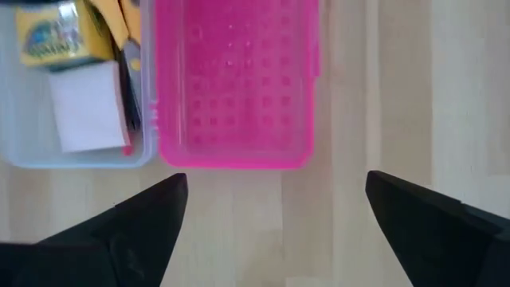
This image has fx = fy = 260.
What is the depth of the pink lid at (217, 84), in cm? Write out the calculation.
True span ≈ 13.4 cm
Edge pixels: (156, 84), (314, 84)
Apparent span = 314 − 156 = 158 px
Distance = focal length × true span ÷ apparent span = 260 × 13.4 ÷ 158 = 22.1 cm
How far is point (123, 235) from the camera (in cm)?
6.3
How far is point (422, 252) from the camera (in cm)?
7.7
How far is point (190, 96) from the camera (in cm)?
24.4
